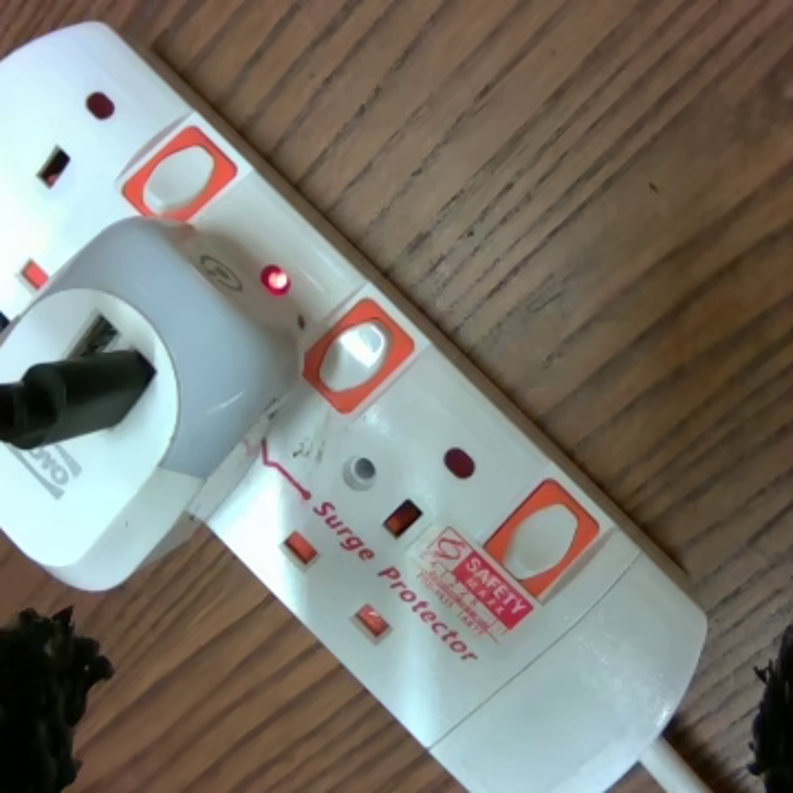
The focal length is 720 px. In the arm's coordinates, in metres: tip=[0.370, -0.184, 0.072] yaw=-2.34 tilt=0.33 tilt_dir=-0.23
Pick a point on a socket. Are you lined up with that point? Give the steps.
Socket: at (459, 560)
Spot straight below the gripper: (477, 523)
Offset right in the picture ≈ -0.004 m
Offset up in the picture ≈ -0.008 m
Picture right, in the arm's axes = (cos(yaw), sin(yaw)) = (cos(-2.34), sin(-2.34)) = (-0.696, -0.718)
Picture up, in the arm's axes = (-sin(yaw), cos(yaw)) = (0.718, -0.696)
Move = offset right · picture right + offset up · picture up = -0.004 · (-0.696, -0.718) + (-0.008) · (0.718, -0.696) = (-0.003, 0.008) m
Goal = tip + move = (0.370, -0.184) + (-0.003, 0.008) = (0.367, -0.176) m
Length of the move = √((-0.003)² + 0.008²) = 0.009 m
Lined up (within 0.02 m)? 0.009 < 0.02, so yes
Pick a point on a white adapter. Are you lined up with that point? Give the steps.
White adapter: at (120, 430)
Spot straight below the gripper: (477, 523)
Offset right in the picture ≈ -0.060 m
Offset up in the picture ≈ 0.024 m
Picture right, in the arm's axes = (cos(yaw), sin(yaw)) = (cos(-2.34), sin(-2.34)) = (-0.696, -0.718)
Picture up, in the arm's axes = (-sin(yaw), cos(yaw)) = (0.718, -0.696)
Move = offset right · picture right + offset up · picture up = -0.060 · (-0.696, -0.718) + 0.024 · (0.718, -0.696) = (0.059, 0.026) m
Goal = tip + move = (0.370, -0.184) + (0.059, 0.026) = (0.429, -0.158) m
Length of the move = √(0.059² + 0.026²) = 0.064 m
Lined up (within 0.02 m)? 0.064 ≥ 0.02, so no
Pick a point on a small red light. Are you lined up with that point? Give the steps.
Small red light: at (274, 280)
Spot straight below the gripper: (477, 523)
Offset right in the picture ≈ -0.044 m
Offset up in the picture ≈ 0.050 m
Picture right, in the arm's axes = (cos(yaw), sin(yaw)) = (cos(-2.34), sin(-2.34)) = (-0.696, -0.718)
Picture up, in the arm's axes = (-sin(yaw), cos(yaw)) = (0.718, -0.696)
Move = offset right · picture right + offset up · picture up = -0.044 · (-0.696, -0.718) + 0.050 · (0.718, -0.696) = (0.067, -0.003) m
Goal = tip + move = (0.370, -0.184) + (0.067, -0.003) = (0.437, -0.187) m
Length of the move = √(0.067² + (-0.003)²) = 0.067 m
Lined up (within 0.02 m)? 0.067 ≥ 0.02, so no
